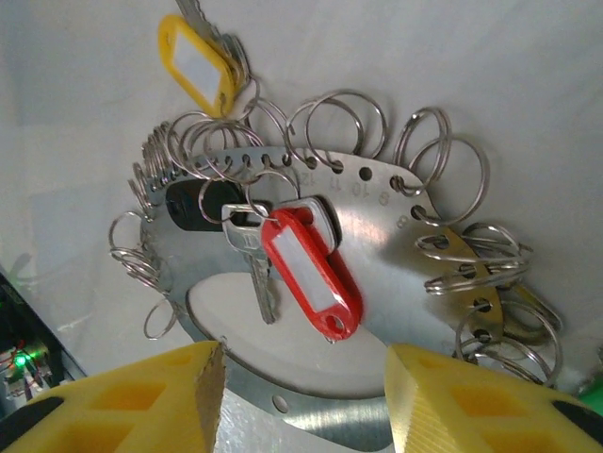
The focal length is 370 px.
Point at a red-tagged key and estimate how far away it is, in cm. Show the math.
Position in the image: (296, 250)
Endpoints: (274, 210), (349, 335)
Apparent size = √((349 − 274)² + (335 − 210)²) = 146 px
Physical size ≈ 4.9 cm
Distance = focal length × physical size / apparent size = 370 × 4.9 / 146 = 12.4 cm
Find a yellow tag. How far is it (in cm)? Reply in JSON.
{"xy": [200, 70], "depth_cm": 13.8}
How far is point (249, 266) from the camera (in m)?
0.154
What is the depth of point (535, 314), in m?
0.093
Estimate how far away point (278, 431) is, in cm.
17.5
